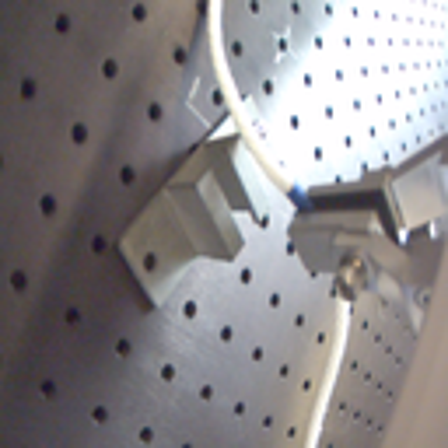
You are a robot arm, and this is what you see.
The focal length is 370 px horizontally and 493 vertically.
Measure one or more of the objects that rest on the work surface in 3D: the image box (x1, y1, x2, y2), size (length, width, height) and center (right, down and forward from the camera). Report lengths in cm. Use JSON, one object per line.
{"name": "gray metal bracket", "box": [119, 133, 266, 308], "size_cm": [6.2, 2.9, 2.8], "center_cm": [-1.0, -0.2, 15.1]}

